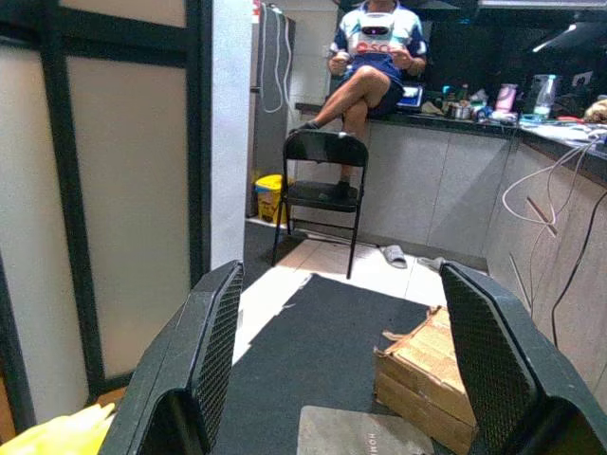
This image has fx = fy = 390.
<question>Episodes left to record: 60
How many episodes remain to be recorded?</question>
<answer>60 episodes.</answer>
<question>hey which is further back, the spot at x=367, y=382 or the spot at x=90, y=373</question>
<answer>the spot at x=367, y=382</answer>
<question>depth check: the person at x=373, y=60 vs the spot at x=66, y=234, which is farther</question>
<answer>the person at x=373, y=60</answer>
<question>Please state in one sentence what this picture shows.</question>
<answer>The picture shows a kitchen area viewed from between two black gripper jaws, with a person seated on a counter behind a folding chair.</answer>
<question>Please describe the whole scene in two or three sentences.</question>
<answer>A person in a patterned shirt and dark shorts sits on a dark countertop with crossed legs, near a black folding chair. Various items and white cables lie on the counter to the right, while a cardboard box rests on the dark mat below. Two black gripper jaws frame the foreground, and a partition with frosted panels stands on the left.</answer>
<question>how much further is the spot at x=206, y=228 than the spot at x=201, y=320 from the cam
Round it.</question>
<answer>97 centimeters</answer>
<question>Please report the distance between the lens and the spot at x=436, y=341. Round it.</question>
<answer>109 centimeters</answer>
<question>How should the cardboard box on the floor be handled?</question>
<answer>Gently, gripping it by opposite sides.</answer>
